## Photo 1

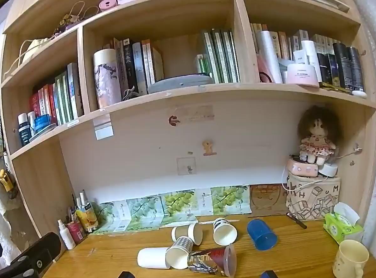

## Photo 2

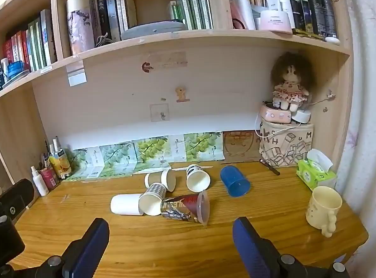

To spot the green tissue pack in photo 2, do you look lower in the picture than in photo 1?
no
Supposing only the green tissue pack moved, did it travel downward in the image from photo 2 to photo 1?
yes
